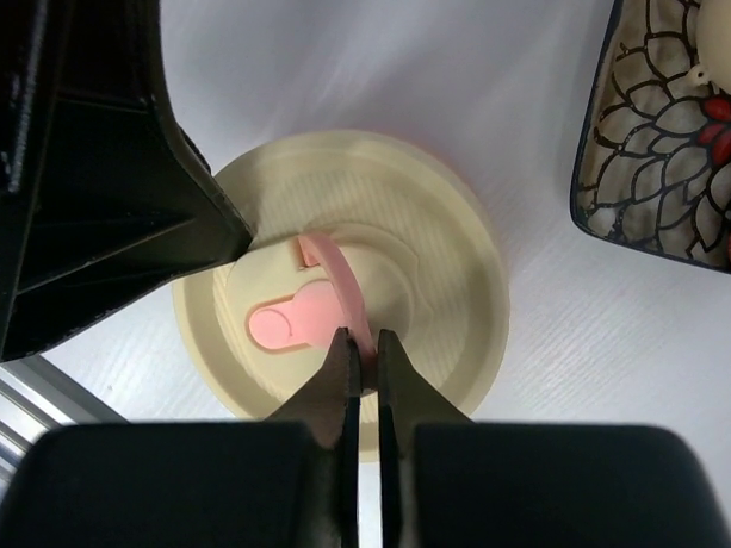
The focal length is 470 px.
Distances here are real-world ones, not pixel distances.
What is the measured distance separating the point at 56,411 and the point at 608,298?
313mm

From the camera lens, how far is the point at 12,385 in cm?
28.3

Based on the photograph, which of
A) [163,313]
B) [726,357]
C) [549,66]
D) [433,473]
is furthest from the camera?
[163,313]

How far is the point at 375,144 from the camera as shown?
0.144 m

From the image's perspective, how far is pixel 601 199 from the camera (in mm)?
166

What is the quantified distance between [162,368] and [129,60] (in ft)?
0.719

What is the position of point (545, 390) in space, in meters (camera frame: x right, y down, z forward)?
(0.085, 0.055, 0.217)

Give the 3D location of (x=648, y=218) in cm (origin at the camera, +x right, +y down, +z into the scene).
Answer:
(10.3, -2.0, 16.7)

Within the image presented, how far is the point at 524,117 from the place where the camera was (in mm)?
183

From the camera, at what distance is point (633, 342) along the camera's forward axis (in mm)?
202

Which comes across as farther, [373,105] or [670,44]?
[373,105]

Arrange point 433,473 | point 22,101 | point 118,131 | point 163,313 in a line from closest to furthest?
point 433,473 < point 22,101 < point 118,131 < point 163,313

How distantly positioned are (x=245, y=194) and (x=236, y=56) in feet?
0.269

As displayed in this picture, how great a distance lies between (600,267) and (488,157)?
0.219ft

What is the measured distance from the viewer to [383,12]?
0.182 metres

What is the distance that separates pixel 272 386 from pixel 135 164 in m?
0.097

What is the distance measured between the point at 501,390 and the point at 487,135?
4.63 inches

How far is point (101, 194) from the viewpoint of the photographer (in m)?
0.095

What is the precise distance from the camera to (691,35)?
0.509 ft

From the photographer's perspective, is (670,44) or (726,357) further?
(726,357)

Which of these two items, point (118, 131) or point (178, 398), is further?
point (178, 398)

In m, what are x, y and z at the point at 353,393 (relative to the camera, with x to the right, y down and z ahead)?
(-0.002, 0.024, 0.094)

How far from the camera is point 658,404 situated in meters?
0.208
